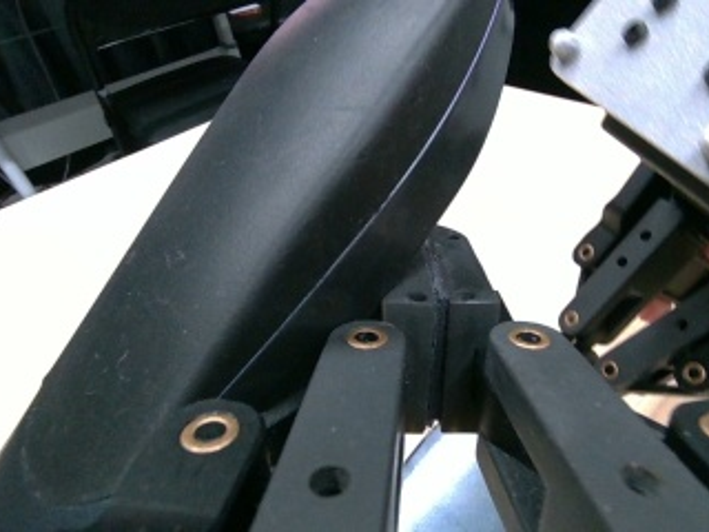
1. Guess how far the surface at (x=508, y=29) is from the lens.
Approx. 85 mm
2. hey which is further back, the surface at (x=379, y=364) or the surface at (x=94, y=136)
The surface at (x=94, y=136)
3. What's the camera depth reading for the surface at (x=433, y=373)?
Approx. 86 mm
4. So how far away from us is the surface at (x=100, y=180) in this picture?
Approx. 440 mm
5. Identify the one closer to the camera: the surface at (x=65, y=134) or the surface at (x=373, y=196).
The surface at (x=373, y=196)
